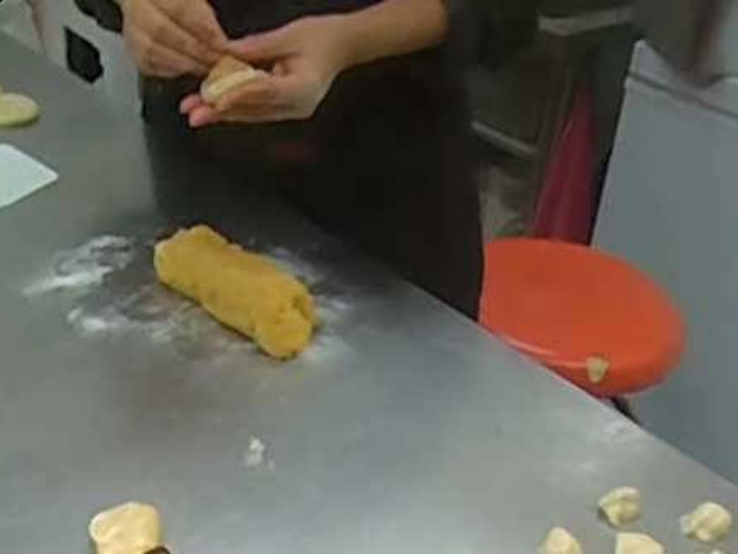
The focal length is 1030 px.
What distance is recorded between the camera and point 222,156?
1118 millimetres

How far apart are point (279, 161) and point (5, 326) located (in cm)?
38.0

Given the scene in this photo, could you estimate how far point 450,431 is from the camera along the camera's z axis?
0.75 m

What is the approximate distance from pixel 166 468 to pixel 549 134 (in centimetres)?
165.1

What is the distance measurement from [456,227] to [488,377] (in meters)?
0.37

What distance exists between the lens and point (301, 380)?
2.545 ft

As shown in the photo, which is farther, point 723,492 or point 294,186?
point 294,186

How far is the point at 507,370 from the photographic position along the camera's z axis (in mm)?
818

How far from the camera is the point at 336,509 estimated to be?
0.65 metres

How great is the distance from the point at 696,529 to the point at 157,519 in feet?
1.14

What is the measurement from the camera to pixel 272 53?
0.81 metres

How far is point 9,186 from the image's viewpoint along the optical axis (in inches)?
38.69

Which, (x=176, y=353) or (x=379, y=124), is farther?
(x=379, y=124)

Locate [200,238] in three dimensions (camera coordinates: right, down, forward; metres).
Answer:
(-0.140, -0.032, 0.854)

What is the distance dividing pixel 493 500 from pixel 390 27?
1.336 feet

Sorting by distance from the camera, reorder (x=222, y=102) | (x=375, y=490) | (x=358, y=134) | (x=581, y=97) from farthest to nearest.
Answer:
1. (x=581, y=97)
2. (x=358, y=134)
3. (x=222, y=102)
4. (x=375, y=490)

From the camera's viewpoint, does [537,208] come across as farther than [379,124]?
Yes

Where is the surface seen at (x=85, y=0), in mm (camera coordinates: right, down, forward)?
(-286, -279, 1036)

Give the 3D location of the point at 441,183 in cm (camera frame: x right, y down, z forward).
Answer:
(7.8, -10.1, 110.6)

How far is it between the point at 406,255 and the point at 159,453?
1.677 feet

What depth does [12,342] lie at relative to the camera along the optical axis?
761mm

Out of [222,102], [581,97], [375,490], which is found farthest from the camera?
[581,97]

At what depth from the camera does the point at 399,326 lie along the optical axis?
2.795 feet
